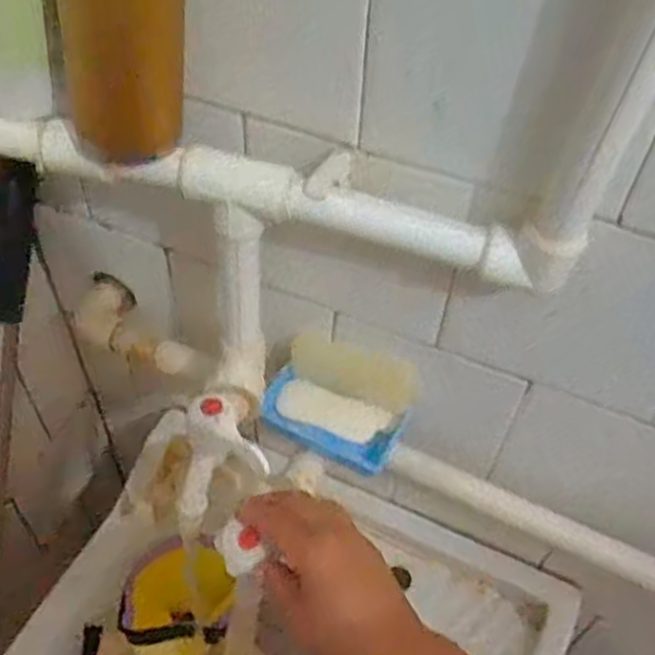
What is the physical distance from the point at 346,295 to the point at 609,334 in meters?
0.186

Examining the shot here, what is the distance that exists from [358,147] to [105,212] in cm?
25.9

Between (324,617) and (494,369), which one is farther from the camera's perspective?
(494,369)

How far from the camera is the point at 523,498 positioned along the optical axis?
0.593 meters

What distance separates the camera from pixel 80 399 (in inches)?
31.77

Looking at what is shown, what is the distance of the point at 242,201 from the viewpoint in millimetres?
433

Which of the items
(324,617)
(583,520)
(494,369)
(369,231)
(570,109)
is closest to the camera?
(570,109)

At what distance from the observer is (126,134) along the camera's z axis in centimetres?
43.6

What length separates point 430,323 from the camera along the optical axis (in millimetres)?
528

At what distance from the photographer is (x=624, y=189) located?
38.4 centimetres

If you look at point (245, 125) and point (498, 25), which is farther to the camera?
point (245, 125)

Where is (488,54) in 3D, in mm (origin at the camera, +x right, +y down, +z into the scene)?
(80, -136, 366)

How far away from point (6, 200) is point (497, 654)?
0.593 meters

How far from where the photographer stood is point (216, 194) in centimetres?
43.5

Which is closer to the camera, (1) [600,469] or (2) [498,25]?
(2) [498,25]

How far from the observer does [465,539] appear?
0.715 metres

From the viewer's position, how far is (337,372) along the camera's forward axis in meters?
0.592

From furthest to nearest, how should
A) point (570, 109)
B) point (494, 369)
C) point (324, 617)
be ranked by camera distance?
1. point (494, 369)
2. point (324, 617)
3. point (570, 109)

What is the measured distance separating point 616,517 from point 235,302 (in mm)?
341

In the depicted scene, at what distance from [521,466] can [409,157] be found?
0.918 ft

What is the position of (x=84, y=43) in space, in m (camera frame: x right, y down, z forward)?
(-0.139, -0.163, 0.417)

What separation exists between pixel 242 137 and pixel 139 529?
46.0 cm

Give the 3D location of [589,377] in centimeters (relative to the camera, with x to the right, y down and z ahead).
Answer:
(17.8, 3.4, 49.9)
